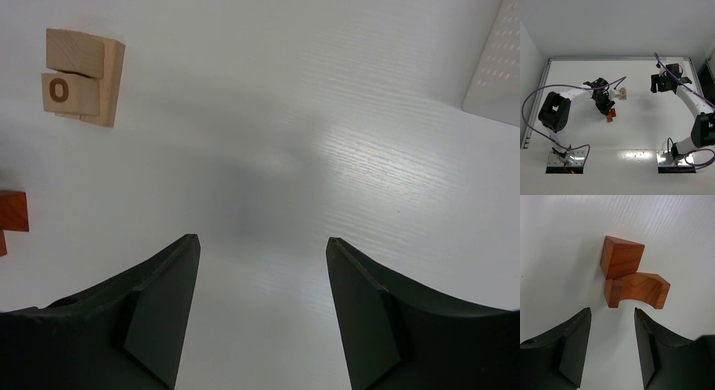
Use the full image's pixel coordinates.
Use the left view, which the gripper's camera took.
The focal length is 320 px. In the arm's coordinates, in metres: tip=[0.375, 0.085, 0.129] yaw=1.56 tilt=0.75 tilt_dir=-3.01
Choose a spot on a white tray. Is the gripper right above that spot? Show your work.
White tray: pixel (495, 73)
Going straight down, the gripper lands at: (281, 204)
Offset right in the image ~ 0.155 m
Offset up in the image ~ 0.101 m
Image right, in the arm's axes = (cos(yaw), sin(yaw)) = (cos(1.56), sin(1.56)) = (0.011, 1.000)
Image up, in the arm's axes = (-sin(yaw), cos(yaw)) = (-1.000, 0.011)
Move = offset right * image right + offset up * image up = 0.155 * (0.011, 1.000) + 0.101 * (-1.000, 0.011) = (-0.099, 0.156) m
Target = tip + move = (0.375, 0.085) + (-0.099, 0.156) = (0.276, 0.241) m
Distance to move = sqrt((-0.099)**2 + 0.156**2) = 0.185 m
Lined up (within 0.02 m)? 0.185 >= 0.02, so no
